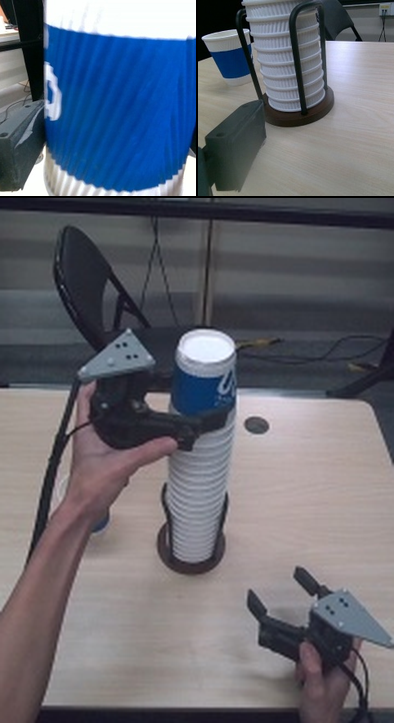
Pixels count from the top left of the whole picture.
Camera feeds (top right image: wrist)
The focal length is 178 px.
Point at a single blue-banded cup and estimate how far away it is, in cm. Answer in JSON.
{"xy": [228, 56], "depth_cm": 30.2}
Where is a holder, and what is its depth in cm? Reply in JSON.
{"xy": [299, 116], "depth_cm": 21.1}
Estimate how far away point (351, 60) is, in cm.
39.2
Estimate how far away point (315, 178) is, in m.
0.150
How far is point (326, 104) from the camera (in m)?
0.229
